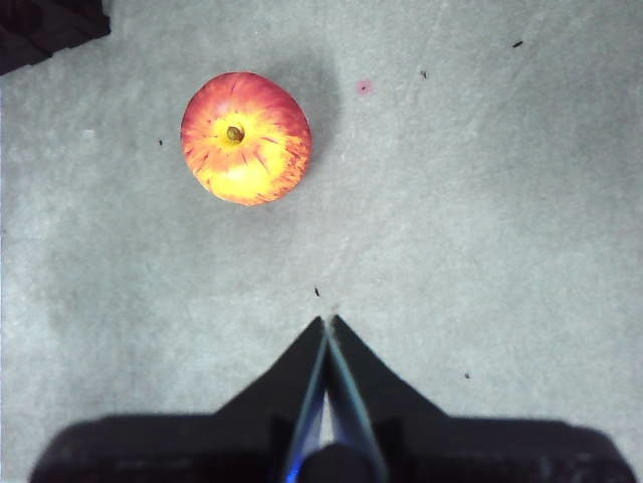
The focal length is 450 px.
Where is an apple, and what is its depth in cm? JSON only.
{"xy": [246, 140], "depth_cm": 25.1}
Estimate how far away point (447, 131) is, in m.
0.271
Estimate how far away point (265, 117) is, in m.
0.247
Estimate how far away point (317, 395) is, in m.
0.104
